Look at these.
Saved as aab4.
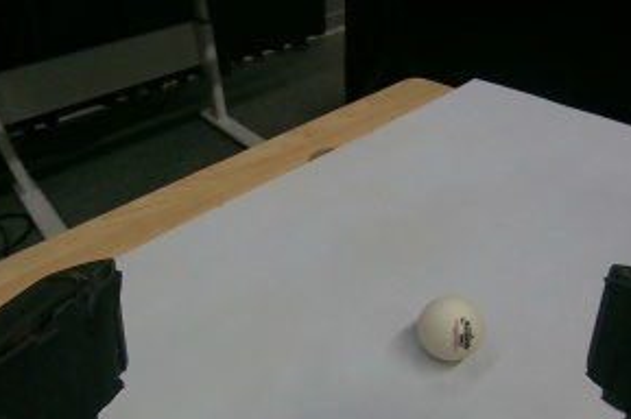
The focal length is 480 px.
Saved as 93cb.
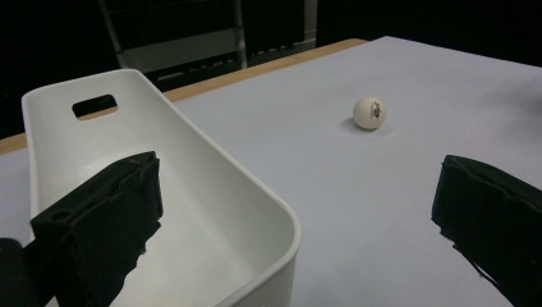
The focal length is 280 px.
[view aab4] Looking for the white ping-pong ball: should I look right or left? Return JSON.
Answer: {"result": "right"}
